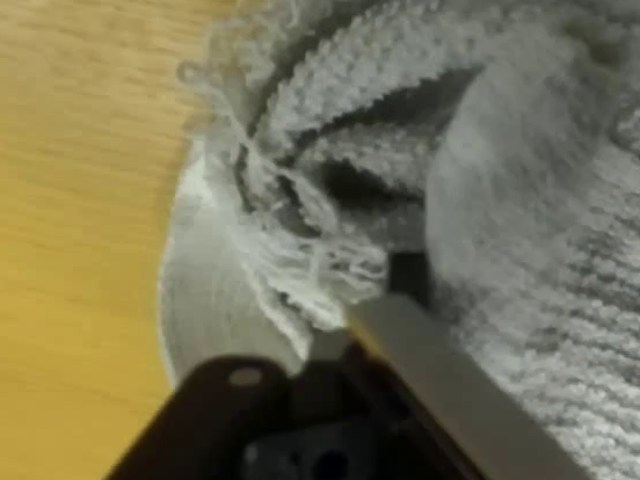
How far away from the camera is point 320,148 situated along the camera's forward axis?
6.46 inches

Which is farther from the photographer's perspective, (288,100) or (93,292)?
(93,292)

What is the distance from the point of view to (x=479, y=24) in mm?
142

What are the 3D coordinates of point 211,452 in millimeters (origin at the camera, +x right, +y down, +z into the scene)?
(-12, 24, 99)

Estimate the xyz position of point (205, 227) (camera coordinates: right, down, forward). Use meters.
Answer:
(-0.025, -0.003, 0.192)

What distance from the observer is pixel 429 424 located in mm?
98

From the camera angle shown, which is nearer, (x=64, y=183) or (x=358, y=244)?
(x=358, y=244)

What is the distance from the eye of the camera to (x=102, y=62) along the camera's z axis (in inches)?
7.72

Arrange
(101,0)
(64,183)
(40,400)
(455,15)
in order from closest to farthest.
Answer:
(455,15)
(101,0)
(64,183)
(40,400)

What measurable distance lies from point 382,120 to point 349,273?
3.1 cm

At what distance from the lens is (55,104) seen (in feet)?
0.684

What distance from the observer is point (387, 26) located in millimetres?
143

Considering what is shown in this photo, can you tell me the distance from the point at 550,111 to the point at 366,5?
40 millimetres

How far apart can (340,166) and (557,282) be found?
48 millimetres

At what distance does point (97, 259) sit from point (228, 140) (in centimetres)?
9.4

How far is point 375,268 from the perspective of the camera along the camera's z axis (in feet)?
0.547

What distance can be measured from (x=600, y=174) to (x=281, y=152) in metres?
0.060

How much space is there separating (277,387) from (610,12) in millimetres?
85

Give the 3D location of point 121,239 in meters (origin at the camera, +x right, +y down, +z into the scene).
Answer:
(-0.052, -0.001, 0.235)

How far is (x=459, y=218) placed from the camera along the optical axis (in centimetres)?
15.2

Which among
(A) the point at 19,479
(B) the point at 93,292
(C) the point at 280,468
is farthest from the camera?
(A) the point at 19,479

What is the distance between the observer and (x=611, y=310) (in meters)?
0.163
